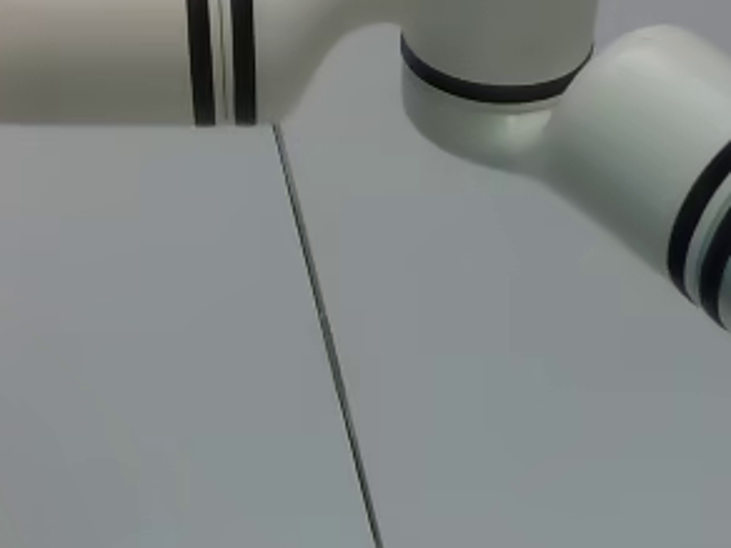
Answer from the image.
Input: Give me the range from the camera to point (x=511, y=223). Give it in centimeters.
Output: roughly 86.7 centimeters
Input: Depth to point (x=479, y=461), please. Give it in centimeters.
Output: roughly 86.1 centimeters
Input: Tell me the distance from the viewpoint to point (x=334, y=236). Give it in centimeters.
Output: roughly 85.2 centimeters
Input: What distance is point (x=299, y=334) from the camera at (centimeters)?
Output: roughly 84.8 centimeters
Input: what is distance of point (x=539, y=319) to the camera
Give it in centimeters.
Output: roughly 86.9 centimeters
